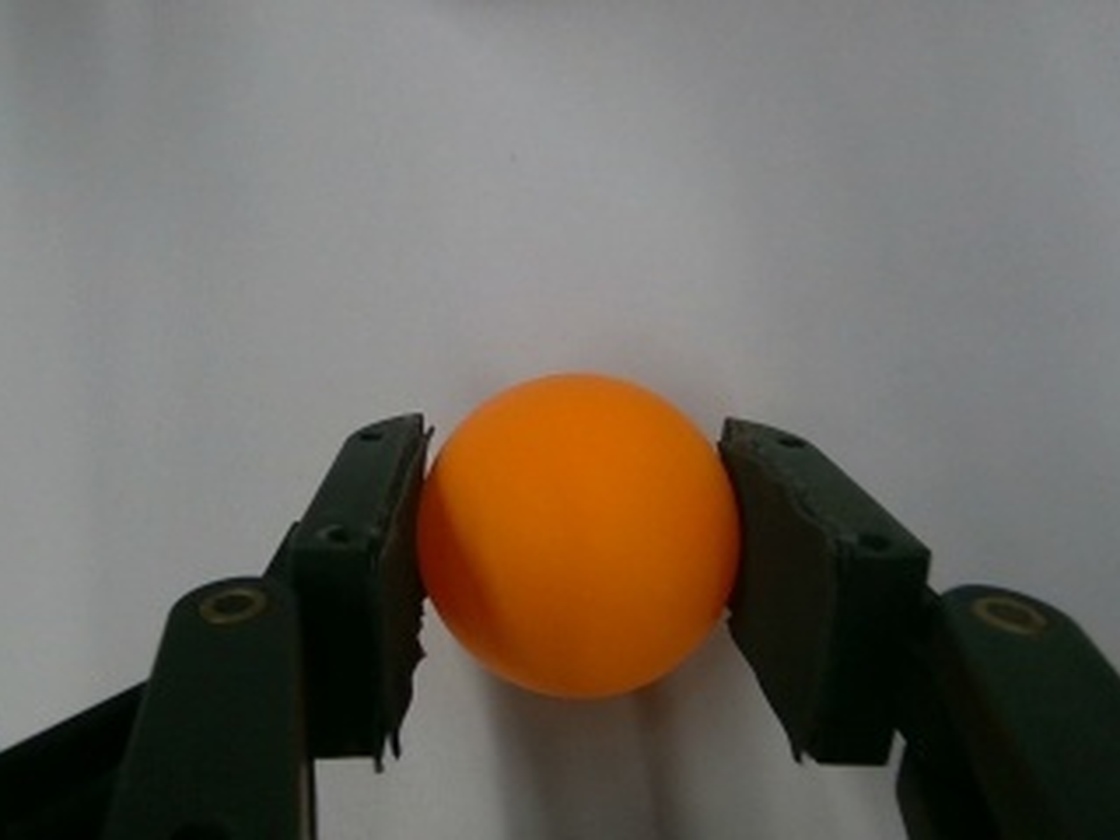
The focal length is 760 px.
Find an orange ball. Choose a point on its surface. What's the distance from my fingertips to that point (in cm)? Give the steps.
Where the fingertips would meet: at (555, 478), depth: about 11.2 cm
Orange ball: at (575, 537), depth: about 6.7 cm
Forward = object depth - fingertip depth = 6.7 - 11.2 = -4.5 cm
Right of the fingertips: about -0.2 cm
Down from the fingertips: about 0.2 cm
Total distance = sqrt(forward^2 + right^2 + down^2) = sqrt((-4.5)^2 + (-0.2)^2 + 0.2^2) = 4.5 cm
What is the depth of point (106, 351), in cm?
13.4
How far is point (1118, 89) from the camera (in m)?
0.12
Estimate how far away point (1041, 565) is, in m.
0.10
